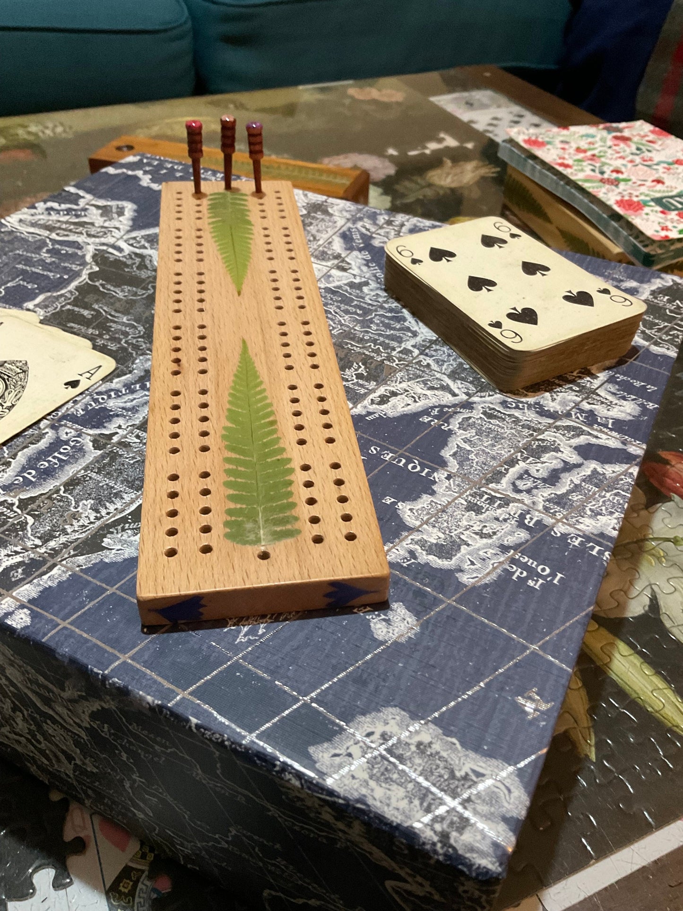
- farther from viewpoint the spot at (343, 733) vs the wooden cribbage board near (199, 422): wooden cribbage board near (199, 422)
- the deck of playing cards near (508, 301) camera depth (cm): 44.9
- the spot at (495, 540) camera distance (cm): 38.1
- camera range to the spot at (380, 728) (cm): 33.0
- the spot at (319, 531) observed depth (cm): 36.3
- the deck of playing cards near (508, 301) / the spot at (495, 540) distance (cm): 11.8
